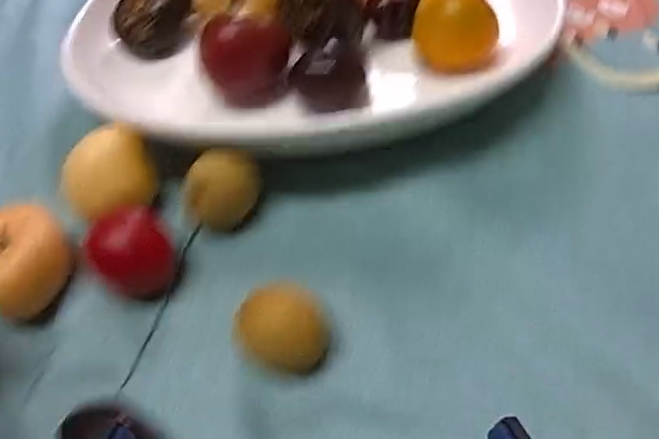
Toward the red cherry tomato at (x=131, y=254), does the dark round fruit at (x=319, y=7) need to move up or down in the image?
down
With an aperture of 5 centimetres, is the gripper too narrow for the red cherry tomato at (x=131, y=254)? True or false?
False.
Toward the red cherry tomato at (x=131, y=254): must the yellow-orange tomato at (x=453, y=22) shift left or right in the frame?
left
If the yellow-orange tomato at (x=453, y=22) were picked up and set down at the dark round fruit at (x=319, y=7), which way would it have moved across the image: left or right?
left
